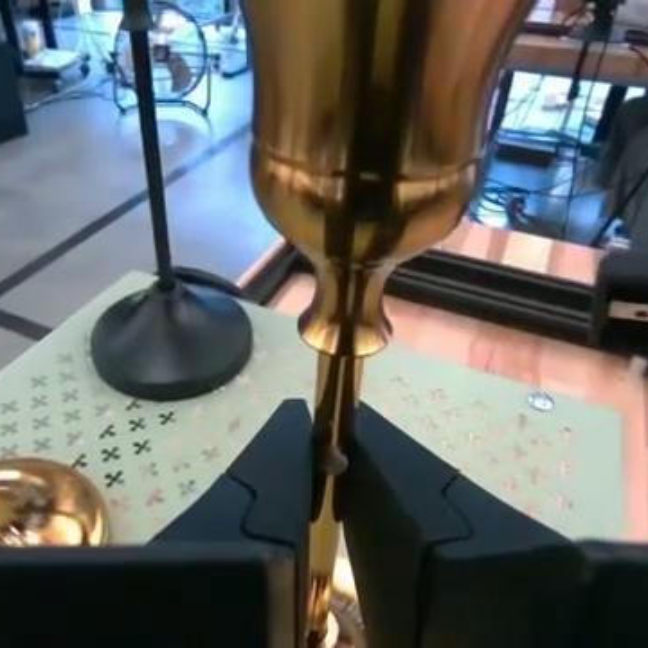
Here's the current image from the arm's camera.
1. How far does the gold candle stick holder at (362, 108) lie from the point of view of this shot, in cm? Roughly is fine.
6 cm
